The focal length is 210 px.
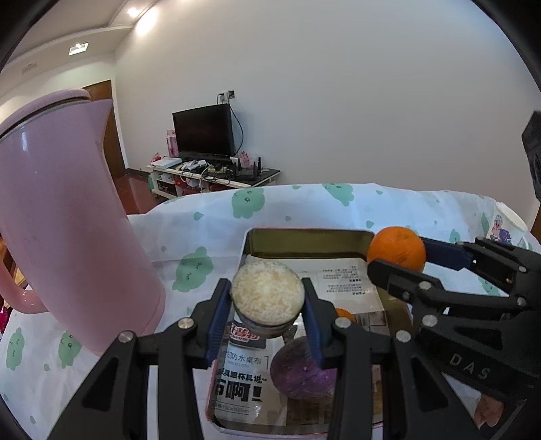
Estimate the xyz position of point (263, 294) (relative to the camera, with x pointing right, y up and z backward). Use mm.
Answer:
(-1, -30, -96)

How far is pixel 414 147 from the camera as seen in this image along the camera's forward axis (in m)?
0.922

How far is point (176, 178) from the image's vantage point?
183.9cm

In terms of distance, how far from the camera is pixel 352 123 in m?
1.076

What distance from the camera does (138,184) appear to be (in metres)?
2.824

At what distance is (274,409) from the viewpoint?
11.4 centimetres

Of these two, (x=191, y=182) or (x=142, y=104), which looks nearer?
(x=191, y=182)

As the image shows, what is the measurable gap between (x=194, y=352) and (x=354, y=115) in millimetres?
1364

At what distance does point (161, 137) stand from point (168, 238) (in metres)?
2.602

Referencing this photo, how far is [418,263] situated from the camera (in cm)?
11.1

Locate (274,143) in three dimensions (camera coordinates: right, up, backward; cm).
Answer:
(6.7, 65.8, -145.3)

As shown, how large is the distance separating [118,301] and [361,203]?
12.46 inches

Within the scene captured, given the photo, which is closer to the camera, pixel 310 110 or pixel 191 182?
pixel 310 110

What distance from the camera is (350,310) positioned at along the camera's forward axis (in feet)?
0.617

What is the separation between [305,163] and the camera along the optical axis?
1.397 m

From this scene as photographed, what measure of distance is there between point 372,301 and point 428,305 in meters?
0.135

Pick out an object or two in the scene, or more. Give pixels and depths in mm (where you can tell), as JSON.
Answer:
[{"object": "purple fruit", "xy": [303, 372], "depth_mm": 106}, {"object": "cloud-print tablecloth", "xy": [210, 223], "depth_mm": 261}, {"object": "pink kettle", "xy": [64, 216]}, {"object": "small orange", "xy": [345, 315]}, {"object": "tin tray", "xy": [306, 233], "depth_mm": 231}]

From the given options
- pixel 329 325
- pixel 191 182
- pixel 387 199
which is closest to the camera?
pixel 329 325
